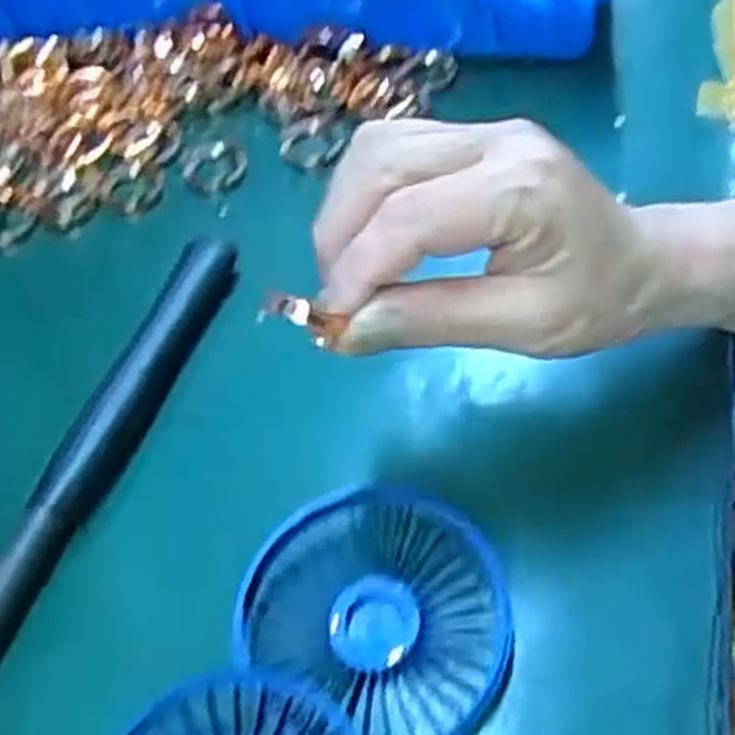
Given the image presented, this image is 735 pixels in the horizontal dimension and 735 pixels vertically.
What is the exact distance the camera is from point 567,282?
11.14 inches

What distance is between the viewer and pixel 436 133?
0.29 m

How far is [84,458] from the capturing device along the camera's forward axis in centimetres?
37.5

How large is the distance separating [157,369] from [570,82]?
0.810ft

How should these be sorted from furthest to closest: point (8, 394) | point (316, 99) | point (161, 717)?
1. point (316, 99)
2. point (8, 394)
3. point (161, 717)

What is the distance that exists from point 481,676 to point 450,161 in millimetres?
167

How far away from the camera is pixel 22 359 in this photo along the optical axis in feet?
1.38

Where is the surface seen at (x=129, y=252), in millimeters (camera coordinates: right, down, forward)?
(-102, -51, 443)

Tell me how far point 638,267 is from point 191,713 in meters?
0.19

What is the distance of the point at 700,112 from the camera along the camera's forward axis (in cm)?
45.7

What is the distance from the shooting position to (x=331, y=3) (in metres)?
0.47

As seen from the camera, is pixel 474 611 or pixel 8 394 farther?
pixel 8 394

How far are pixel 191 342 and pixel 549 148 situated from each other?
0.18 metres

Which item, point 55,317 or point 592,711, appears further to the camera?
point 55,317

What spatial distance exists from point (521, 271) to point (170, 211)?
0.706 ft

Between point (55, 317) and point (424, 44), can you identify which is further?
point (424, 44)

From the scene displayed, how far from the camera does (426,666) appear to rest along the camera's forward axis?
328mm

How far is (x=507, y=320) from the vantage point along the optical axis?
284mm

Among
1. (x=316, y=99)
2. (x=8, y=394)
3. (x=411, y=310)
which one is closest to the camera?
(x=411, y=310)

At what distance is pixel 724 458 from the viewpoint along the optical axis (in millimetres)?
367

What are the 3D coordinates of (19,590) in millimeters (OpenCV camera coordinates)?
(-116, 75, 349)

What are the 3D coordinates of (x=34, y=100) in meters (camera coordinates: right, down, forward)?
(-0.154, -0.125, 0.478)

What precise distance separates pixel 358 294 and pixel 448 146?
51mm
